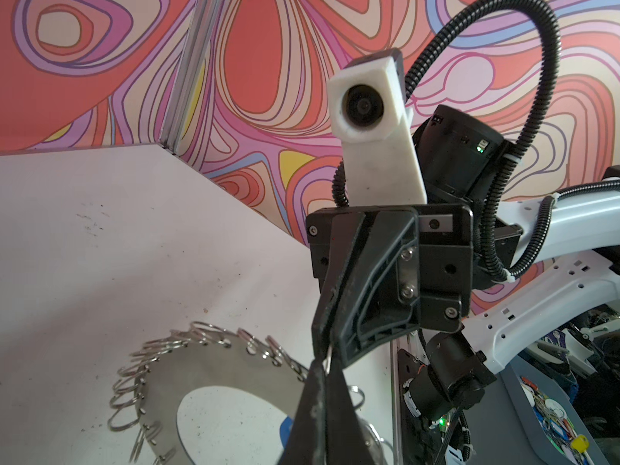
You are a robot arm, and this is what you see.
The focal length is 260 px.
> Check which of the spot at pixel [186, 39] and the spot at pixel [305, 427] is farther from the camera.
The spot at pixel [186, 39]
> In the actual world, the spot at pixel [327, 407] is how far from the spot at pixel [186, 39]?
Approximately 0.794m
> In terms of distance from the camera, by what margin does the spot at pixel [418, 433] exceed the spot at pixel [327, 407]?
Approximately 0.318m
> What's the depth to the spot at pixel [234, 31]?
Approximately 0.622m
